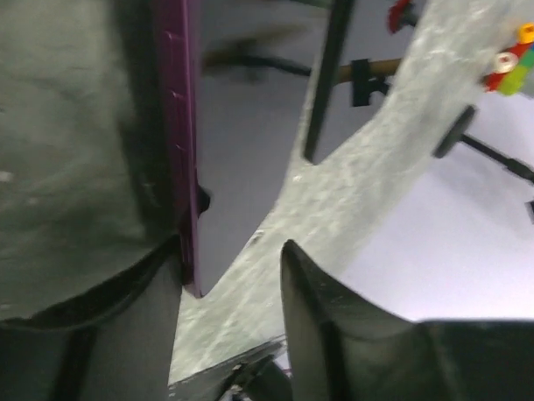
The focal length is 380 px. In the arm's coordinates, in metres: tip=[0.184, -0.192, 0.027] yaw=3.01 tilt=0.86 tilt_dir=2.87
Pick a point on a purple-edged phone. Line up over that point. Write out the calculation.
Purple-edged phone: pixel (232, 102)
Where the gripper would land: (217, 225)
Error right in the picture ≈ 0.015 m
Error up in the picture ≈ 0.055 m
Picture right, in the arm's axes = (cos(yaw), sin(yaw)) = (cos(3.01), sin(3.01)) = (-0.991, 0.131)
Picture up, in the arm's axes = (-sin(yaw), cos(yaw)) = (-0.131, -0.991)
Move = error right × picture right + error up × picture up = 0.015 × (-0.991, 0.131) + 0.055 × (-0.131, -0.991) = (-0.022, -0.053) m
Goal = tip + move = (0.184, -0.192) + (-0.022, -0.053) = (0.162, -0.245) m
Distance to move = √((-0.022)² + (-0.053)²) = 0.057 m
Lined up to begin with (within 0.02 m)? 0.057 ≥ 0.02, so no
